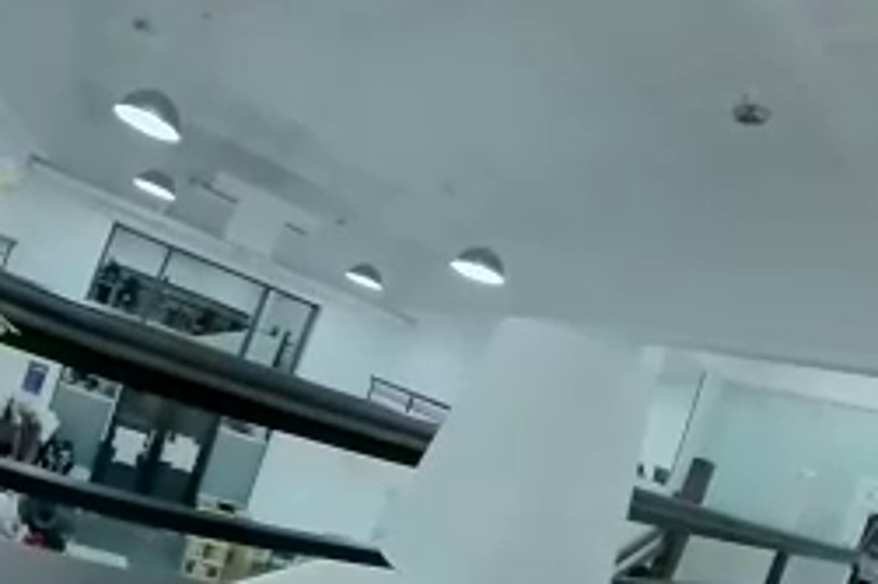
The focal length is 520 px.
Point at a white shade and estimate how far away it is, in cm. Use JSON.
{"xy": [505, 526], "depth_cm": 31.1}
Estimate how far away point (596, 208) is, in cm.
490.2
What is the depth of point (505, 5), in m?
2.952
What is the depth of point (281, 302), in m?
7.315
